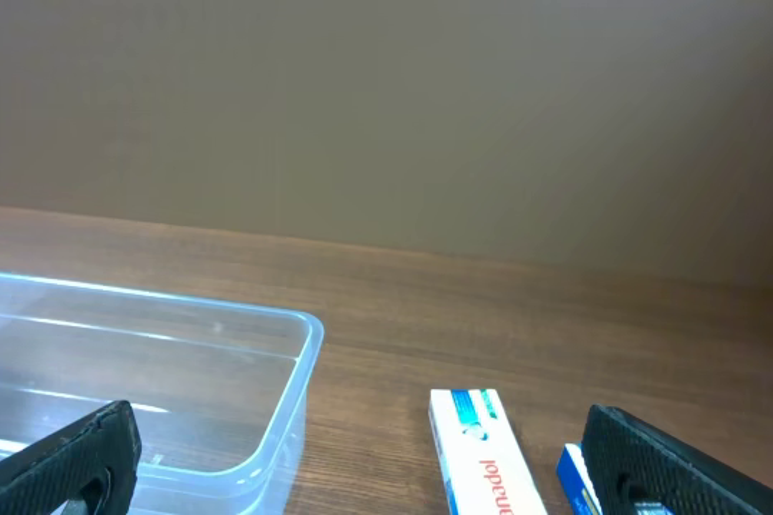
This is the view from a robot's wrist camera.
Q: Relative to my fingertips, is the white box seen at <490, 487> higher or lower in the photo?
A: lower
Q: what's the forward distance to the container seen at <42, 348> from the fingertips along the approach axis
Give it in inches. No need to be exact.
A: 8 inches
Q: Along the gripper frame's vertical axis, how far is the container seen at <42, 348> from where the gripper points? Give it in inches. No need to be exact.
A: down: 5 inches
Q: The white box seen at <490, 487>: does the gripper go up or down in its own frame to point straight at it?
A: down
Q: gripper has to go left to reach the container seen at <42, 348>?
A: yes
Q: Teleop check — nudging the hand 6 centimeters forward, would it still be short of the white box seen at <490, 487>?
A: yes
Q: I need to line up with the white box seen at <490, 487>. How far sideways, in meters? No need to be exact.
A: right: 0.07 meters
